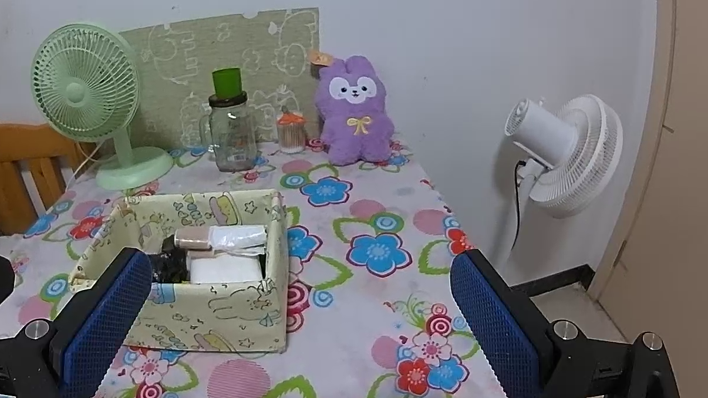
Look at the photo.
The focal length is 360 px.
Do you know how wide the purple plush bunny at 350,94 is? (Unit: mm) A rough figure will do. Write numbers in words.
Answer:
One hundred twenty-one millimetres.
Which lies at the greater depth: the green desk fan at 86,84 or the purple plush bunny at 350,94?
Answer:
The purple plush bunny.
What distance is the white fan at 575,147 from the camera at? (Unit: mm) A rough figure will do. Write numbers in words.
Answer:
Six hundred five millimetres.
